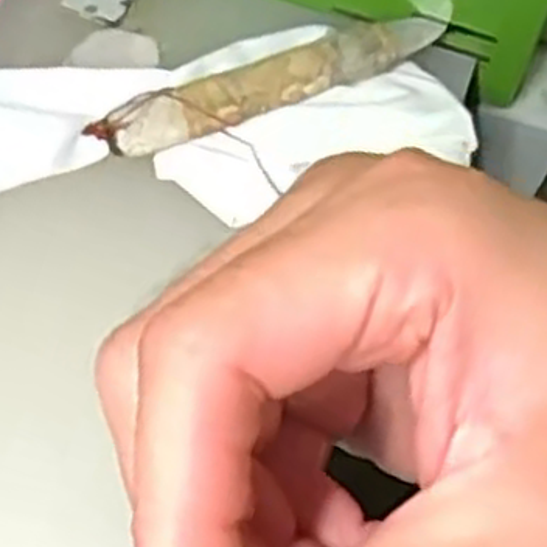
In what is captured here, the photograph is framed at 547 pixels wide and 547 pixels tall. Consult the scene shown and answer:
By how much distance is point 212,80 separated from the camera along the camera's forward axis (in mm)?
501

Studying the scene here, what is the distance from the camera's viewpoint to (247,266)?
0.171 metres

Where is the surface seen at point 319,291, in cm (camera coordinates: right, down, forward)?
(0.7, 0.3, 16.8)

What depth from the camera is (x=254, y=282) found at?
168mm

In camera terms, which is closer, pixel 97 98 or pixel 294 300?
pixel 294 300

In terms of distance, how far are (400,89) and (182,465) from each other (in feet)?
1.187

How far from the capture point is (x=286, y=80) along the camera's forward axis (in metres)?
0.504

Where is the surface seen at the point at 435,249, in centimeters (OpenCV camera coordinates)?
(2.5, -0.4, 17.2)

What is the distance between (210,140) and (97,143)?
5.2 centimetres

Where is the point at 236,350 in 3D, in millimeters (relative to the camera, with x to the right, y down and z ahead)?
(-6, 12, 166)

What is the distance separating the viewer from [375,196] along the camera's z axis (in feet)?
0.578

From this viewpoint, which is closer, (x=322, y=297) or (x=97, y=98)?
(x=322, y=297)

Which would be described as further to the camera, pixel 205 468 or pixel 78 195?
pixel 78 195

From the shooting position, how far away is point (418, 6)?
0.525 m

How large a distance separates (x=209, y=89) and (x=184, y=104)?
1.5 centimetres

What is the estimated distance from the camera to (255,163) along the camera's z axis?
1.611 ft

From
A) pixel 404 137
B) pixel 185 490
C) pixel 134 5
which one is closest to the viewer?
pixel 185 490

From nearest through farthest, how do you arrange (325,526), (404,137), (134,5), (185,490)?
1. (185,490)
2. (325,526)
3. (404,137)
4. (134,5)

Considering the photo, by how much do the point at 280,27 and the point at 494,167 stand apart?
135 mm

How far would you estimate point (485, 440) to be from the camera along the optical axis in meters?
0.180

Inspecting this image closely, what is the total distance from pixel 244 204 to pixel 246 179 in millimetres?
12

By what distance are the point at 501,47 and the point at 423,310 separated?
0.386m

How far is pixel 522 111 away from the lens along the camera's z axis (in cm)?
56.4
